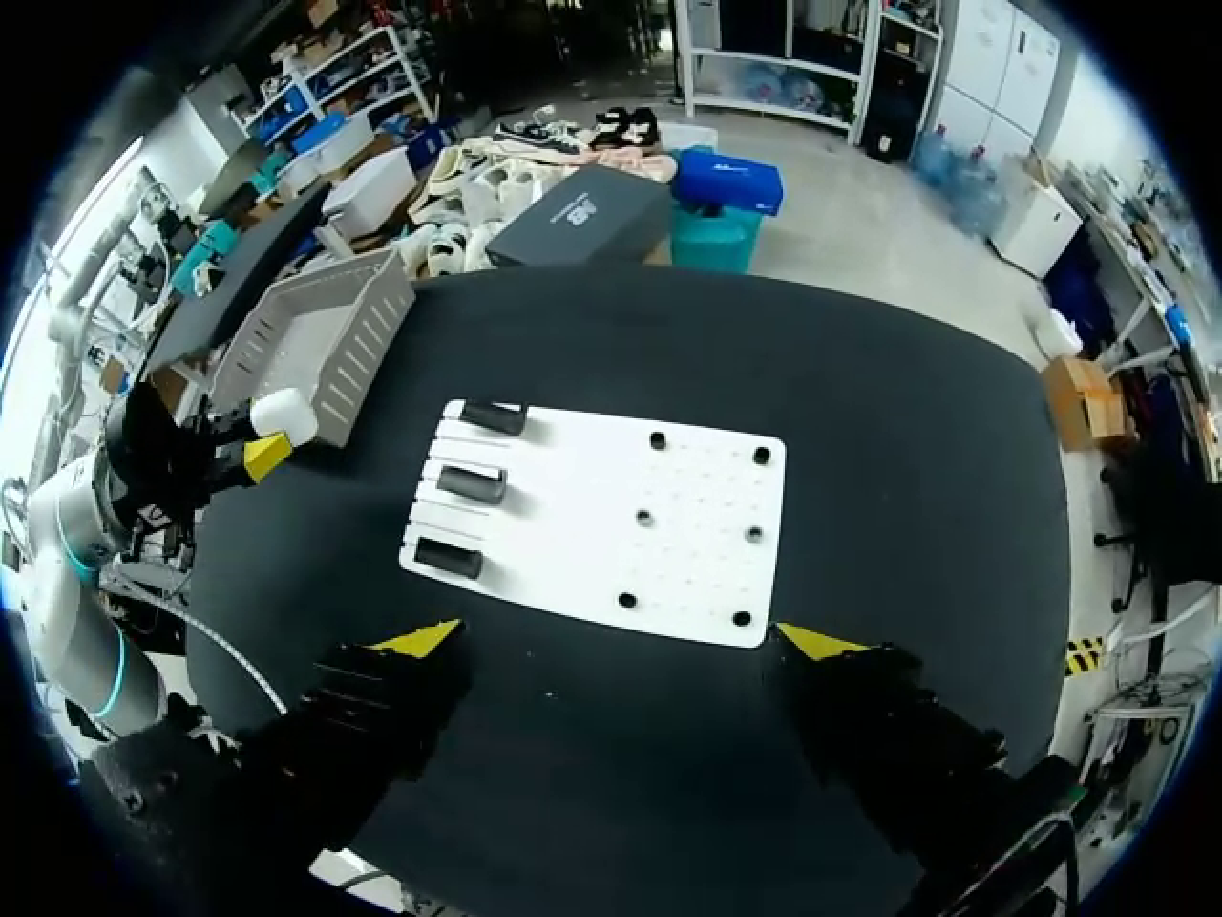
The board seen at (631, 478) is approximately 0.16 metres in width.
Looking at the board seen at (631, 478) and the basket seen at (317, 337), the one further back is the basket.
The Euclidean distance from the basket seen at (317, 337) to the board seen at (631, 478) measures 0.52 metres.
